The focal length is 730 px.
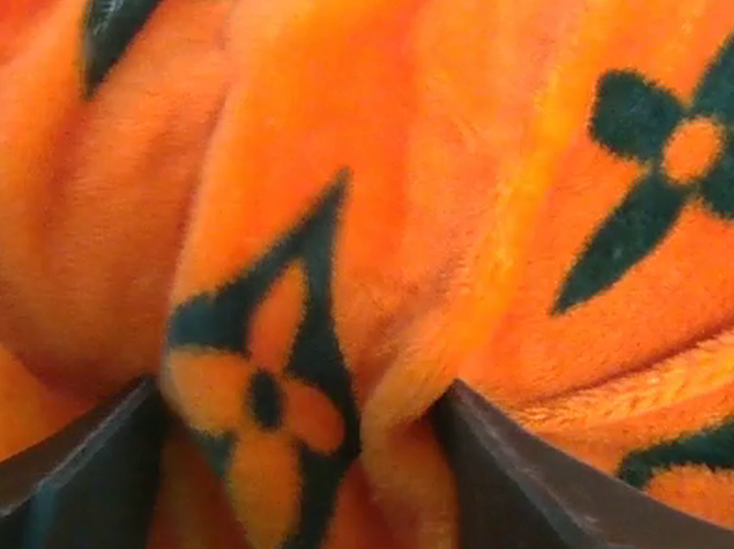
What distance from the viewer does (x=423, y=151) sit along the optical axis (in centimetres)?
14.7

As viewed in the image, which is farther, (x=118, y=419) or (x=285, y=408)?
(x=285, y=408)

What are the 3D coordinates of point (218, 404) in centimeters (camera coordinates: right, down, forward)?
(-2.8, 2.5, 13.5)

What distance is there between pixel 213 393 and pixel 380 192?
0.05 m

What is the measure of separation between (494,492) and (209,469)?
5.8 cm

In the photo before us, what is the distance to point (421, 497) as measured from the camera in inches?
5.48

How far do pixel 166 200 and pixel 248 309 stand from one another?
0.090 ft

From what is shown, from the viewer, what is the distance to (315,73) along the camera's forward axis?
0.14 meters

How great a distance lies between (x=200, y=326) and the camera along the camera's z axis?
13.3 centimetres

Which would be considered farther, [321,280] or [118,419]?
[321,280]

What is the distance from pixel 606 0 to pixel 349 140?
0.06m

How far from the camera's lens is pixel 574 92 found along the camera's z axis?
146 mm

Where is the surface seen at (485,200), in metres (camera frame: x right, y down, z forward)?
(0.023, -0.014, 0.143)

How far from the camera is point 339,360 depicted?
0.473 feet

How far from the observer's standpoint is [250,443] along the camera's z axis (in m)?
0.14

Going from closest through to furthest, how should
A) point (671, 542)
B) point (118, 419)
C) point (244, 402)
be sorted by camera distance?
point (671, 542)
point (118, 419)
point (244, 402)

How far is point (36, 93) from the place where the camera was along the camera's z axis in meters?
0.14

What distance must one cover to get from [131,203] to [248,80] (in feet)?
0.11

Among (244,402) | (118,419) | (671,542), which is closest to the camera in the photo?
(671,542)

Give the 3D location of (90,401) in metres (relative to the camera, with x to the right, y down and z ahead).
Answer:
(-0.058, 0.026, 0.146)

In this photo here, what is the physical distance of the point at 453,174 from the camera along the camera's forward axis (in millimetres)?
146

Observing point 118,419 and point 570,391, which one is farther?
point 570,391

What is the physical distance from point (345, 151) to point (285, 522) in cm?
7.3
